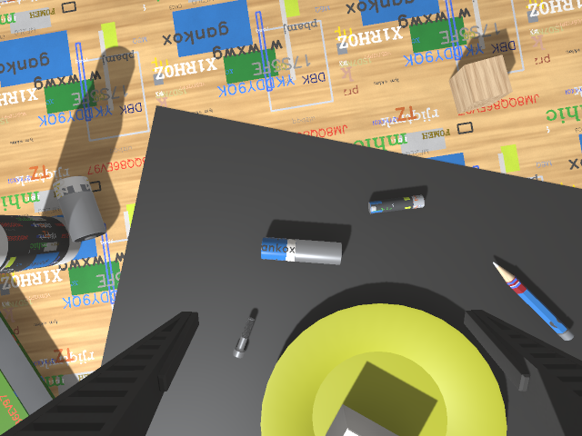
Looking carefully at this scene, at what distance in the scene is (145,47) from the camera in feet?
1.000

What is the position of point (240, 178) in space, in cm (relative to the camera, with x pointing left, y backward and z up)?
(4.4, -29.9, 3.4)

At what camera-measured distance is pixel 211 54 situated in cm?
30.3

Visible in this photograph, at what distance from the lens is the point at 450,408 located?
0.930 ft

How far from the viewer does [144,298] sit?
300 mm

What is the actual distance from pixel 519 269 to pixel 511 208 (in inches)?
2.02

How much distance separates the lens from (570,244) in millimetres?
288

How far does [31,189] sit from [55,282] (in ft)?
0.278

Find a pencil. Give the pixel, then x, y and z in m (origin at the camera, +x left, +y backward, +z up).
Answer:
(536,304), at (-0.198, -0.279, -0.070)

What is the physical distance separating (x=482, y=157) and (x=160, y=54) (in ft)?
0.956

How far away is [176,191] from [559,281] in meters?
0.331

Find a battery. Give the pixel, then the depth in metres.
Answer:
(301, 251), 0.278 metres

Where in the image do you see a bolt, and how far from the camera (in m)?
(243, 339), 0.289 m

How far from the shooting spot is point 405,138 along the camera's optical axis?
29.5 centimetres

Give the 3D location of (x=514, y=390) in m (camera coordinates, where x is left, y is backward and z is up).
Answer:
(-0.185, -0.287, -0.143)

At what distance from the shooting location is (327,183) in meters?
0.296

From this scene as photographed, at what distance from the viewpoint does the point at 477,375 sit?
0.905 feet

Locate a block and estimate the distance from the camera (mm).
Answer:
(480, 84), 264 mm

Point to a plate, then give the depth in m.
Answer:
[384, 377], 0.287 m
